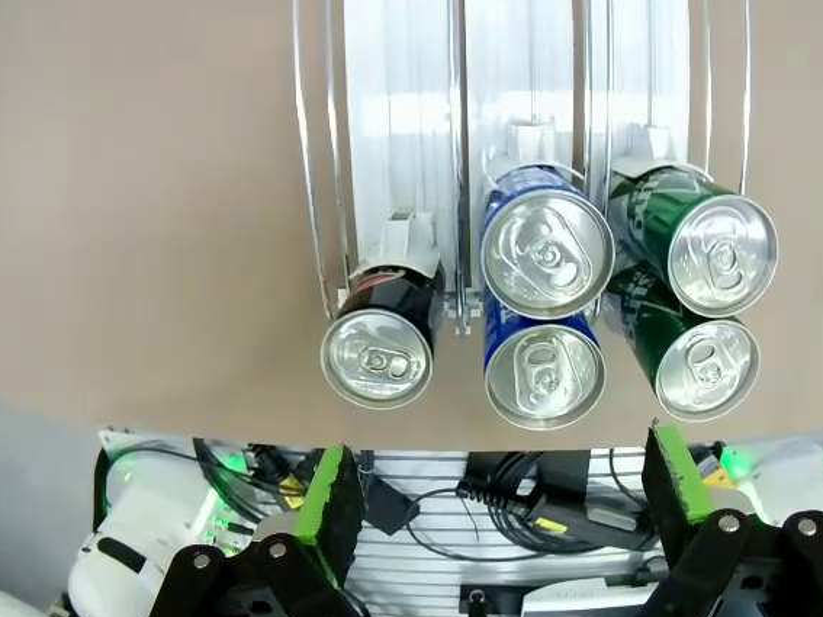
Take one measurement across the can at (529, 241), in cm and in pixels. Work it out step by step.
True size: about 5.1 cm
Endpoints: (482, 241), (611, 241)
Apparent size = 611 - 482 = 129 px
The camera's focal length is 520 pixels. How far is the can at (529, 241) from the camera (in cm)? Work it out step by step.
Distance from the camera = focal length * true size / apparent size = 520 * 5.1 / 129 = 20.6 cm
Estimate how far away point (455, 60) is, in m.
0.291
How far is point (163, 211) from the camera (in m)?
0.335
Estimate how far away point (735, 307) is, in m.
0.206
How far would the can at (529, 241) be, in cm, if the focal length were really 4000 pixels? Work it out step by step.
Distance from the camera = focal length * true size / apparent size = 4000 * 5.1 / 129 = 158.1 cm
